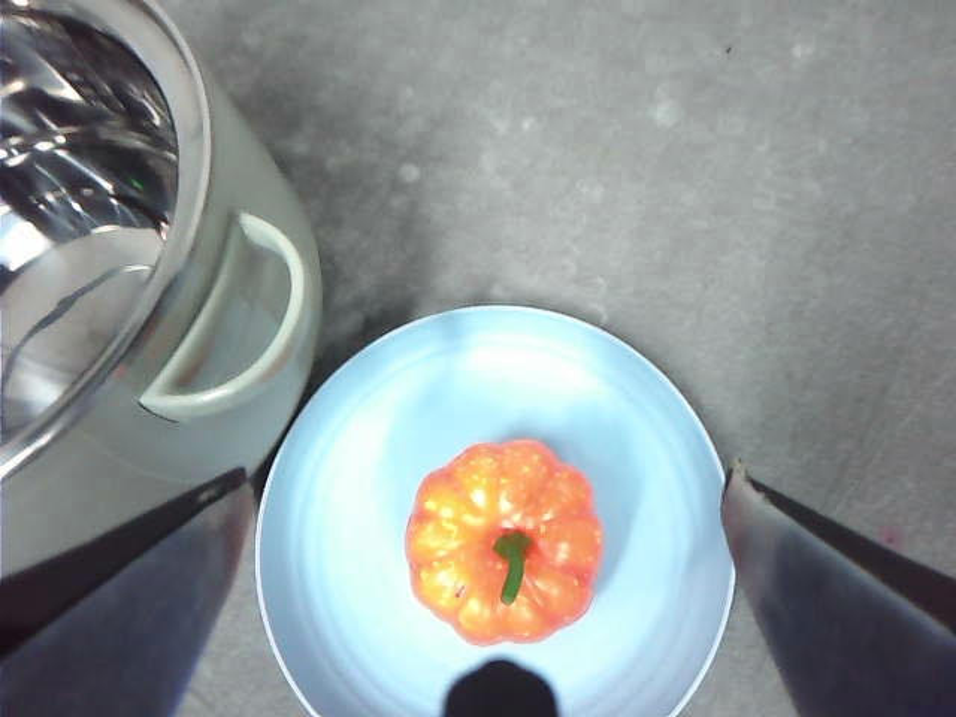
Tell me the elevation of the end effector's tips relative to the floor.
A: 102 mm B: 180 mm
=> B: 180 mm
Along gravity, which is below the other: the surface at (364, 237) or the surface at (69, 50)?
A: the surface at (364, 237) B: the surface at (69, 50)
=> A: the surface at (364, 237)
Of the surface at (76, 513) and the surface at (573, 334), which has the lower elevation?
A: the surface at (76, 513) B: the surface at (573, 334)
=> B: the surface at (573, 334)
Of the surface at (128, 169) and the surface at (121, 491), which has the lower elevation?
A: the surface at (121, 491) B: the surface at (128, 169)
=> B: the surface at (128, 169)
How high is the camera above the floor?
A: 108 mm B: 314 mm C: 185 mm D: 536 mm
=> B: 314 mm
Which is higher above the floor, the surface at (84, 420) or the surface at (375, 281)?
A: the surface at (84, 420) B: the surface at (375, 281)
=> A: the surface at (84, 420)
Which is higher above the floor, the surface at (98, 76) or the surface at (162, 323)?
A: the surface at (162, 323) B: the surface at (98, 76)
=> A: the surface at (162, 323)
